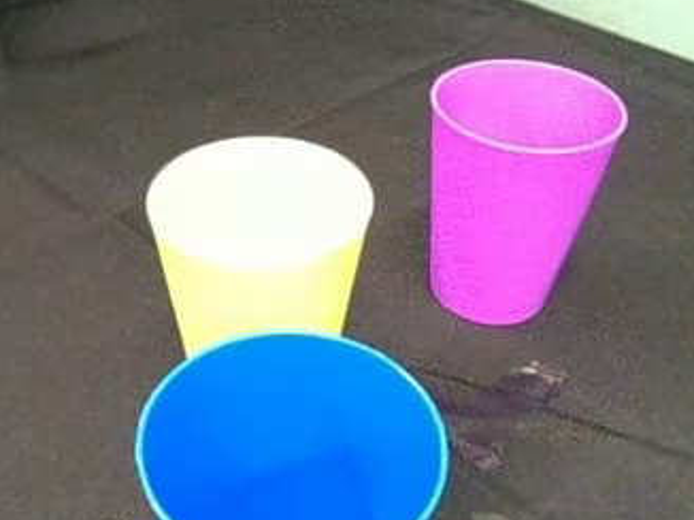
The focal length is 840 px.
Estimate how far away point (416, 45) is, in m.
0.502
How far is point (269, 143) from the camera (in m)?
0.259
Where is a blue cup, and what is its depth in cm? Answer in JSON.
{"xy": [290, 448], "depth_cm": 21.5}
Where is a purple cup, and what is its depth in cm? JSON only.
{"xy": [518, 231], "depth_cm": 27.7}
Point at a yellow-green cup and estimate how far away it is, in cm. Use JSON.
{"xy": [258, 218], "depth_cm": 26.2}
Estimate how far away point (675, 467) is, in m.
0.264
